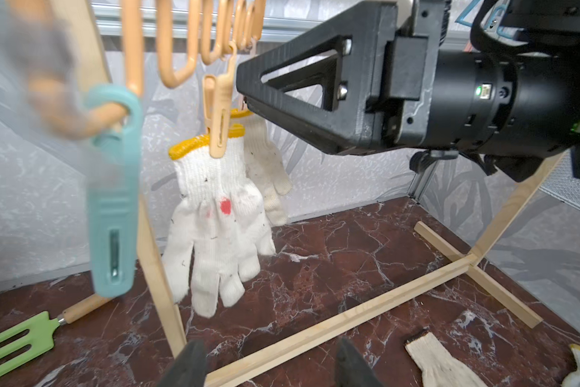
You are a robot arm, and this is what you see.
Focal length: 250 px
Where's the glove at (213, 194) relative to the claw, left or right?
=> Easy: left.
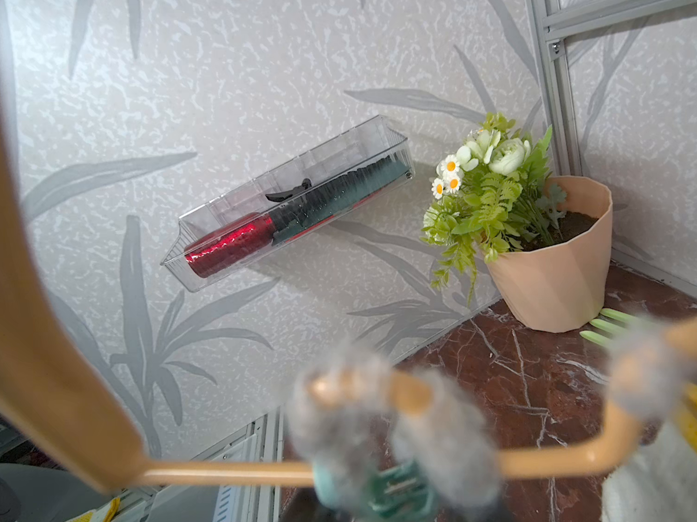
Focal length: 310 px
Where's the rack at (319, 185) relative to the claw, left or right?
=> Easy: left.
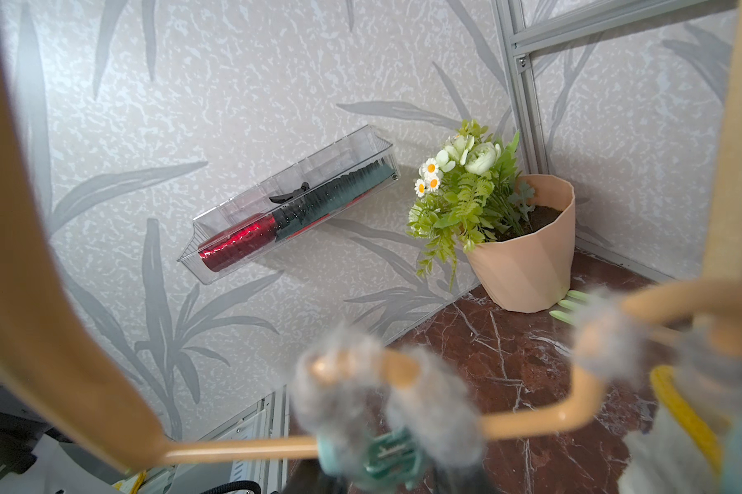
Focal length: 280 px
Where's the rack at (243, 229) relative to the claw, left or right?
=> Easy: left.
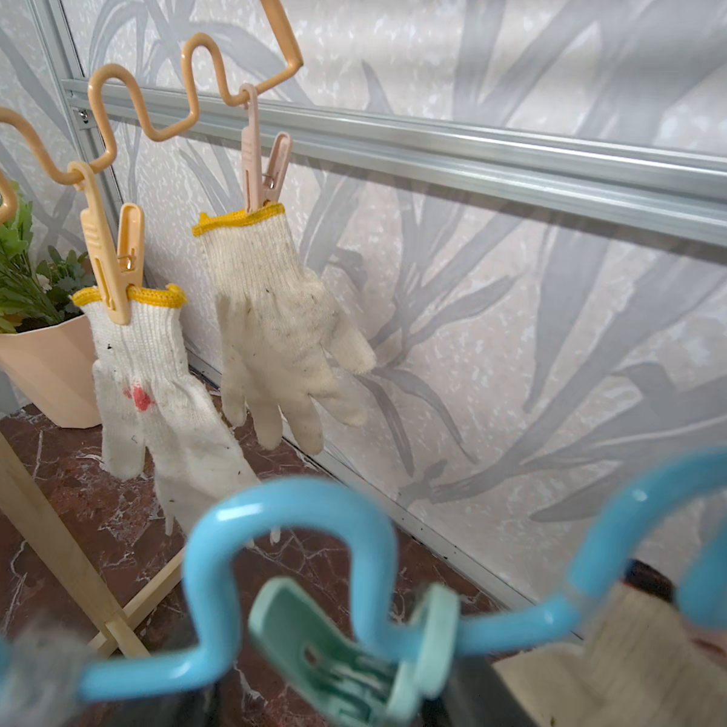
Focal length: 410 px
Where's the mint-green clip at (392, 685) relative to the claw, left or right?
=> Easy: right.
